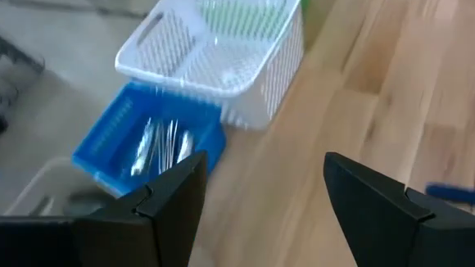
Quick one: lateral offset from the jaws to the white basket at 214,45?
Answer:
Left 0.054 meters.
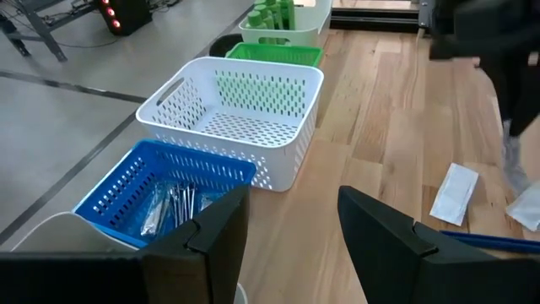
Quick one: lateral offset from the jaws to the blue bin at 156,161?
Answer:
Left 0.152 meters.
